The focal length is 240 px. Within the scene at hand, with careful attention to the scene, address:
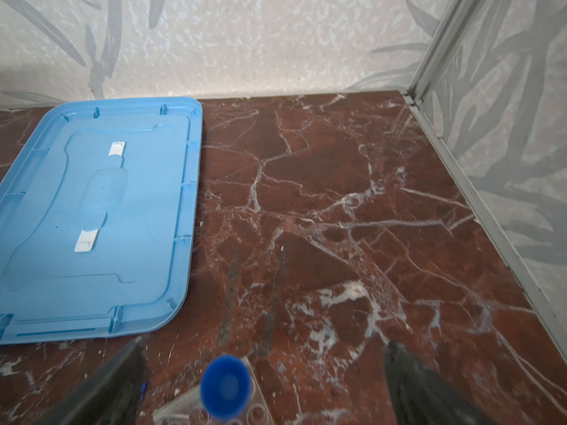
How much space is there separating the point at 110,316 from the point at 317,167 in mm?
295

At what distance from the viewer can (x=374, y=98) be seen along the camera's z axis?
0.441 m

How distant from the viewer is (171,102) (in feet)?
1.256

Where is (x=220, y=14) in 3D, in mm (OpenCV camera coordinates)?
(-98, -285, 361)

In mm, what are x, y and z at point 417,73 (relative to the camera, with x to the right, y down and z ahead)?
(247, -242, 475)

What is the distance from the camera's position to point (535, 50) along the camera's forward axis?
1.071 ft

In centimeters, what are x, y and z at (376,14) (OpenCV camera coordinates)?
(14.5, -29.5, 39.9)

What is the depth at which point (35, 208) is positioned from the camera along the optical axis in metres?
0.269

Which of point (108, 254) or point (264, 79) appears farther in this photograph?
point (264, 79)

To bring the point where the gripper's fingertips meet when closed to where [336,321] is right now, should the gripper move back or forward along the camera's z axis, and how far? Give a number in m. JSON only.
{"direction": "forward", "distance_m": 0.148}

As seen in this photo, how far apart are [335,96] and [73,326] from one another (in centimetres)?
47.3

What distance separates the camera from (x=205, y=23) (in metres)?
0.366

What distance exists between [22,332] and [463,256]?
0.461m

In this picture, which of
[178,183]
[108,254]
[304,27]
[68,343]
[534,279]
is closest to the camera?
[68,343]

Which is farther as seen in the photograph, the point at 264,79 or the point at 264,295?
the point at 264,79

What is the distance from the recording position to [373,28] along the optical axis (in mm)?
414

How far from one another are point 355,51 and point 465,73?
176 mm

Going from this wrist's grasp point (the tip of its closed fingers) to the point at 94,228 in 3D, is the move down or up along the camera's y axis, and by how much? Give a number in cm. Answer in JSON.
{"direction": "up", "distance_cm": 3.3}

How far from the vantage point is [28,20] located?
321 millimetres

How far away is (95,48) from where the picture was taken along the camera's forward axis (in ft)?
1.189

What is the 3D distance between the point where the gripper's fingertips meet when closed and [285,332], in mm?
151

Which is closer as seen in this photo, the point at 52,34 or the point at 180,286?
the point at 180,286

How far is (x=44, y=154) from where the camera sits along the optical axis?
313 millimetres

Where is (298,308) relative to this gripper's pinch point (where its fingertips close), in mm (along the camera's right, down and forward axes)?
(24, 41, 152)

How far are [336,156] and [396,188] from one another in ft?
0.296

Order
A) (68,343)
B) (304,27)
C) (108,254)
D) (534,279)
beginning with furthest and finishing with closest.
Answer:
(304,27), (534,279), (108,254), (68,343)

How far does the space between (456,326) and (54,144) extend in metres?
0.552
